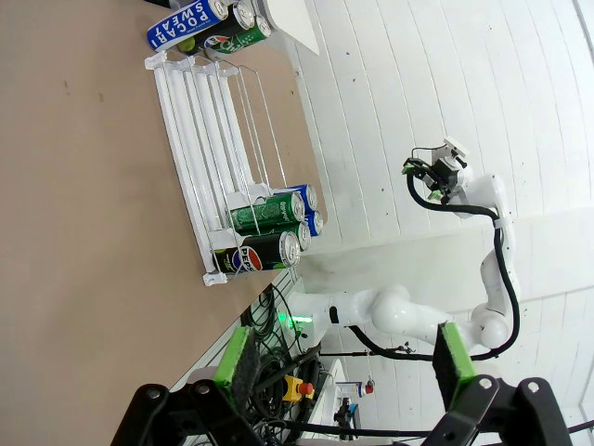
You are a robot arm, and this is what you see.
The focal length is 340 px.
Input: From the camera's point of view, is the point at (x=85, y=253) more than 14 centimeters away?
Output: Yes.
Input: From the camera's point of view, is the point at (x=375, y=282) more than 380 centimeters away?
Output: No.
Input: From the camera's point of view, is the point at (x=177, y=37) more than 64 centimeters away?
Output: No.
Input: From the camera's point of view, is the point at (x=340, y=248) more than 500 centimeters away?
Output: No.
Input: From the camera's point of view, is the point at (x=510, y=152) more than 100 centimeters away?
Output: Yes.
